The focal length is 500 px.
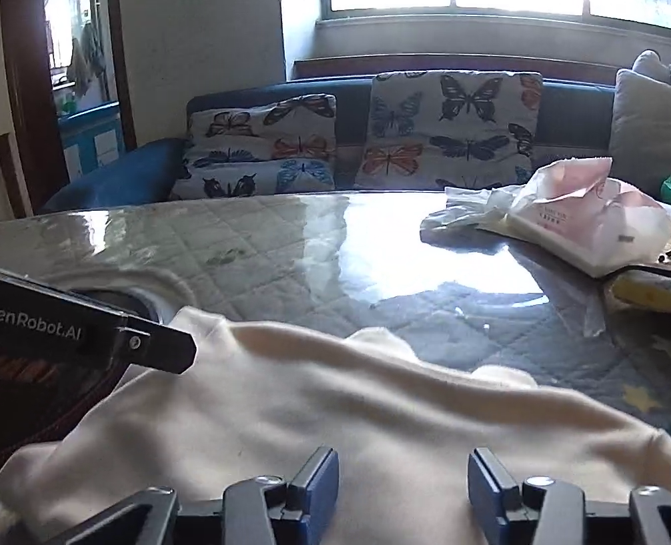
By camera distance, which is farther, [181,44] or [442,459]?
[181,44]

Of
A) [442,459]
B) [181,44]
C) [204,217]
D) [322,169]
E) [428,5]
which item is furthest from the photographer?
[428,5]

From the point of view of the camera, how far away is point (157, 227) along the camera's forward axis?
0.53m

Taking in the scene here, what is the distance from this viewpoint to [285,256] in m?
0.41

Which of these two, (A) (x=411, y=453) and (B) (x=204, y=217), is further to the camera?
(B) (x=204, y=217)

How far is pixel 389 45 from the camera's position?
235.2 cm

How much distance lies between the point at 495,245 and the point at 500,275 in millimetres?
57

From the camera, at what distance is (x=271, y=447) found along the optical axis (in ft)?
0.55

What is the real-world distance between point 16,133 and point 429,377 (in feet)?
9.89

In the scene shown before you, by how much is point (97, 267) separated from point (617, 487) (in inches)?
18.47

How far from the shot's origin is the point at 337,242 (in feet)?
1.41

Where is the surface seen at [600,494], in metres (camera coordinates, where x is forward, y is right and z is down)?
(0.125, 0.081, 0.068)

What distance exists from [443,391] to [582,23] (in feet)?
8.87

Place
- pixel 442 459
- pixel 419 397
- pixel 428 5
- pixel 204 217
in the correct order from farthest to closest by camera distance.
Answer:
1. pixel 428 5
2. pixel 204 217
3. pixel 419 397
4. pixel 442 459

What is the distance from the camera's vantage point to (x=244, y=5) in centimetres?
189.0

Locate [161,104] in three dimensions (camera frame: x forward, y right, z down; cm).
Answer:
(212.8, -82.5, -79.8)

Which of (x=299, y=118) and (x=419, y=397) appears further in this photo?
(x=299, y=118)

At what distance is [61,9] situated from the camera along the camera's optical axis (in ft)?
10.75

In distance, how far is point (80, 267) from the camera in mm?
463

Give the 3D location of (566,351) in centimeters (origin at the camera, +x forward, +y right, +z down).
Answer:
(25.4, 13.0, 4.2)

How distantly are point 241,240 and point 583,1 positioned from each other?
2.62m

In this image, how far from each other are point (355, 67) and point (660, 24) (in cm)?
174.0

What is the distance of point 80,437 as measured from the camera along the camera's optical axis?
17.0cm
